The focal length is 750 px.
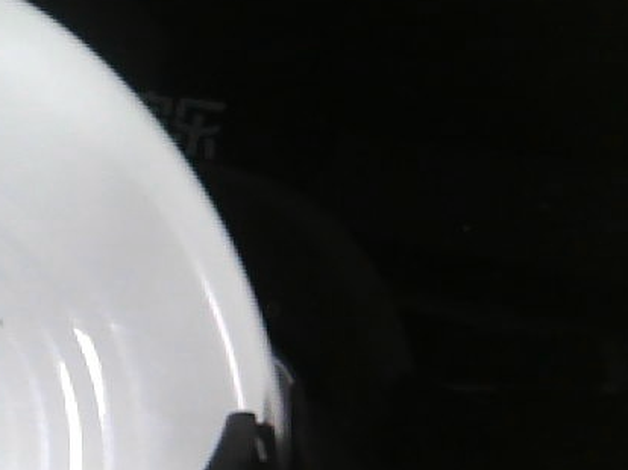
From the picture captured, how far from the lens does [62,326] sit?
0.114 meters

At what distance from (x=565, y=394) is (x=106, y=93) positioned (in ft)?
0.363

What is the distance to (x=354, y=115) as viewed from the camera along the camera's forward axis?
18.2cm

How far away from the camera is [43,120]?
4.42 inches

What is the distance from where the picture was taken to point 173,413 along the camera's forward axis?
11.2cm

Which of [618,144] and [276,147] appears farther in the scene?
[276,147]

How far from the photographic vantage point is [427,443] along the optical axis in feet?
0.533

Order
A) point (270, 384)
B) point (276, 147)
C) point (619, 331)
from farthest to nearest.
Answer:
point (276, 147) > point (619, 331) > point (270, 384)

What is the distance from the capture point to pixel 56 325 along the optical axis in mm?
114

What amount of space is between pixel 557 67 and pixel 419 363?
72 mm

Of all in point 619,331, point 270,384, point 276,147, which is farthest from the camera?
point 276,147

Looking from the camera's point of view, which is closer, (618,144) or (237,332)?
(237,332)

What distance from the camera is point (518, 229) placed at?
168 millimetres

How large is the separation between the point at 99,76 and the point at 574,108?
0.348 ft

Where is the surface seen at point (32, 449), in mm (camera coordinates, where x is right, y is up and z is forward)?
(-44, -34, 115)

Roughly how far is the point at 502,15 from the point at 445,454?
0.099m

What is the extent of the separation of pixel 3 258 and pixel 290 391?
0.053 metres

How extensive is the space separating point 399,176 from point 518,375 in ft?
0.169

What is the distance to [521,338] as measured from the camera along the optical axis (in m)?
0.164

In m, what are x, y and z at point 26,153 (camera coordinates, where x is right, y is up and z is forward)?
(-0.044, 0.012, 0.113)

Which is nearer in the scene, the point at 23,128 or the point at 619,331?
the point at 23,128

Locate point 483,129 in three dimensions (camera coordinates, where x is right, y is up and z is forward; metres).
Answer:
(0.038, 0.024, 0.174)

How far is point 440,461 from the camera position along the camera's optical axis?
162mm
